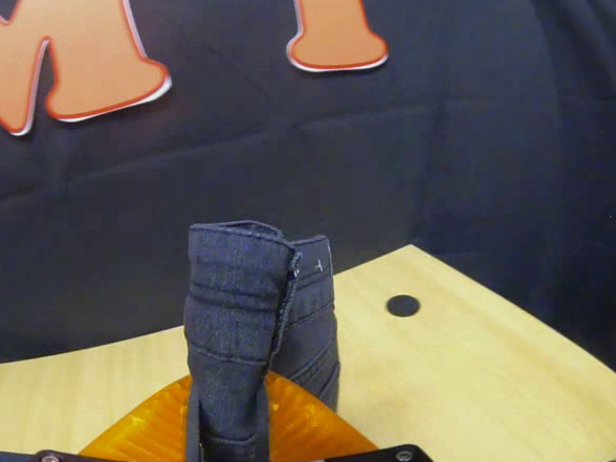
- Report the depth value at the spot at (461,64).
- 61.0 centimeters
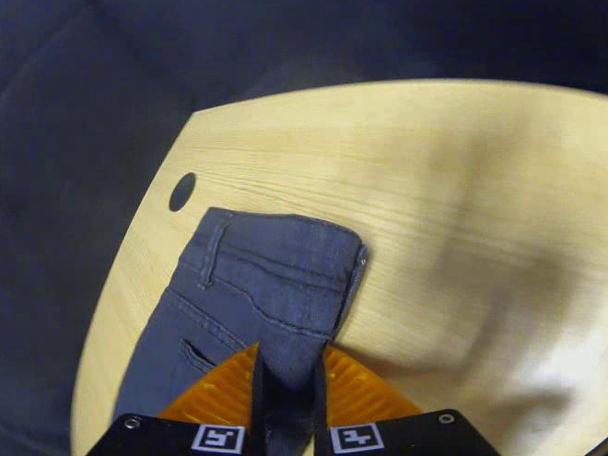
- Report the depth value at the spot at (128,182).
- 37.5 centimeters
